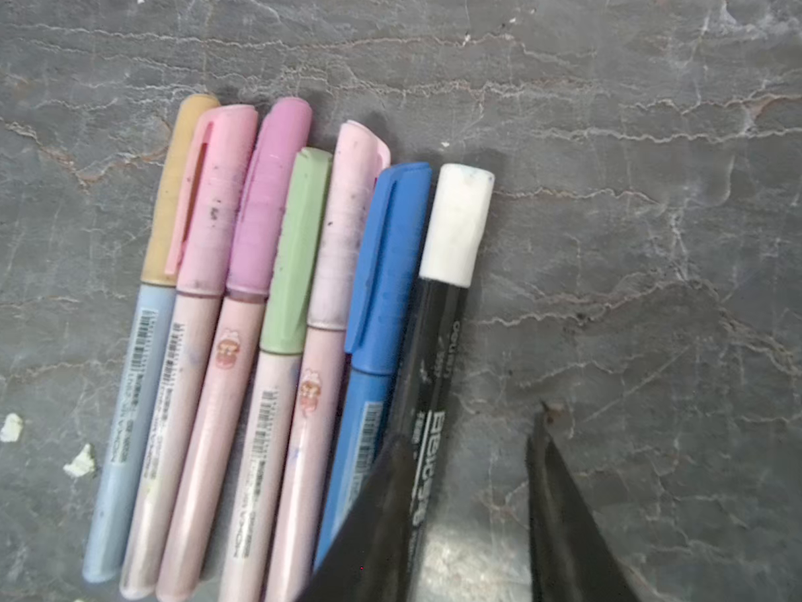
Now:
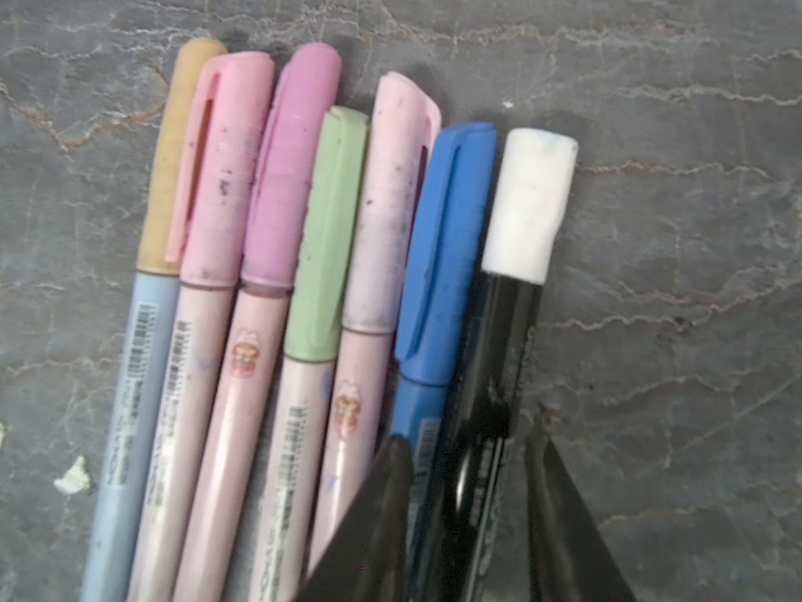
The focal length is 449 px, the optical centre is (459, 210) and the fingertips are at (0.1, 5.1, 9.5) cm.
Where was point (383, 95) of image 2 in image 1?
[343, 138]
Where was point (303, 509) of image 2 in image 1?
[273, 477]
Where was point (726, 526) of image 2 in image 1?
[619, 485]
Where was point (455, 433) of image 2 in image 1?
[400, 413]
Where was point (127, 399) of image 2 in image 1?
[130, 389]
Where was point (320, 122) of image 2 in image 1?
[292, 160]
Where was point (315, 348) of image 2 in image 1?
[284, 343]
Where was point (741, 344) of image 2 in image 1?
[629, 335]
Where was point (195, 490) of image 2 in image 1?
[184, 465]
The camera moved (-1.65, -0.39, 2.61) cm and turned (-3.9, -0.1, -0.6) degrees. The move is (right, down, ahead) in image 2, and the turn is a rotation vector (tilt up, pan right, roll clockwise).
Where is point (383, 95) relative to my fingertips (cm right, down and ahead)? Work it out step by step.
Match in image 1: (343, 138)
Lens distortion: small
Corrected for the turn = (343, 138) rotated by (3.9, 0.1, 0.6) degrees = (343, 105)
Disparity in x = 343 − 383 = -40 px
Pixels from centre = 343 − 459 = -116 px
Depth = (focal length × move right − pixels from centre × move ahead) / disparity = (449 × (-1.65) − (-116) × 2.61) / (-40) = (-740.85 − (-302.76)) / (-40) = -438.09 / (-40) = 11.0 cm
Right of the camera ≈ -1.8 cm
Down from the camera ≈ -2.6 cm
Offset = (right, down, depth) − fingertips = (-1.8, -2.6, 11.0) − (0.1, 5.1, 9.5) = (-1.9, -7.7, 1.5) cm
Between the fingers? no
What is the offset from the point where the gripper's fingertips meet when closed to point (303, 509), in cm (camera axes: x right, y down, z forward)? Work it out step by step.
Match in image 1: (273, 477)
Lens distortion: small
Corrected for the turn = (273, 477) rotated by (3.9, 0.1, 0.6) degrees = (278, 435)
Disparity in y = 435 − 509 = -74 px
Pixels from centre = 435 − 210 = 225 px
Depth = (focal length × move down − pixels from centre × move ahead) / disparity = (449 × (-0.39) − 225 × 2.61) / (-74) = (-175.11 − 587.25) / (-74) = -762.36 / (-74) = 10.3 cm
Right of the camera ≈ -3.6 cm
Down from the camera ≈ 6.4 cm
Offset = (right, down, depth) − fingertips = (-3.6, 6.4, 10.3) − (0.1, 5.1, 9.5) = (-3.7, 1.3, 0.8) cm
Between the fingers? maybe
